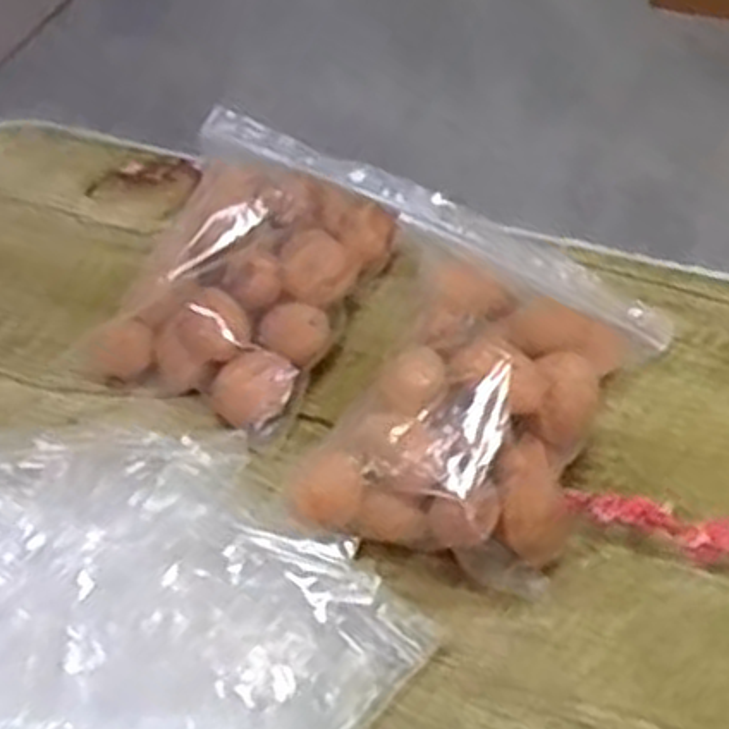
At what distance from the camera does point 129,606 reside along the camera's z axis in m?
0.503

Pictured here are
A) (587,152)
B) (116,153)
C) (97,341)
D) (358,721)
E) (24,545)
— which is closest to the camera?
(358,721)

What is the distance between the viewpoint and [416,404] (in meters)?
0.519

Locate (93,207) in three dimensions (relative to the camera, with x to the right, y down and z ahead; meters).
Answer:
(-0.157, -0.092, 0.701)

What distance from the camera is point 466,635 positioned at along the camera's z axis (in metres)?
0.509

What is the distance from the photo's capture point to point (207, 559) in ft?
1.672

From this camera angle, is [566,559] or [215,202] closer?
[566,559]

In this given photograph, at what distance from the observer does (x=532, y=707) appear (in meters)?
0.488

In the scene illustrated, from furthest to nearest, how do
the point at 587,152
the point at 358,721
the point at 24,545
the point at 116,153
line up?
the point at 587,152 > the point at 116,153 > the point at 24,545 > the point at 358,721

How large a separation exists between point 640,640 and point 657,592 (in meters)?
0.025

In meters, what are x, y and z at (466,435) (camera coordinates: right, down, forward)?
(0.043, 0.030, 0.508)

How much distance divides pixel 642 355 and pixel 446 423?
0.443 feet

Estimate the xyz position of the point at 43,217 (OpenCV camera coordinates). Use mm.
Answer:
(-189, -87, 712)

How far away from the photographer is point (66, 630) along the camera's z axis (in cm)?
50.1

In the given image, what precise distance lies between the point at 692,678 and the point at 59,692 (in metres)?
0.255

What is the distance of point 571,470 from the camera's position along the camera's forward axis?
56.0 centimetres

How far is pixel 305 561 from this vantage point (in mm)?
498

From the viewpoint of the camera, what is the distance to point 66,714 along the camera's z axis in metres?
0.487

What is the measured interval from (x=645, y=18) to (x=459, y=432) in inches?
59.38

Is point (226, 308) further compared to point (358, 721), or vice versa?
point (226, 308)

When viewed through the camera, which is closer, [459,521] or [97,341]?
[459,521]

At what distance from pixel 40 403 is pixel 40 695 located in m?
0.168

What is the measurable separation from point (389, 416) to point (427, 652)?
0.099 m
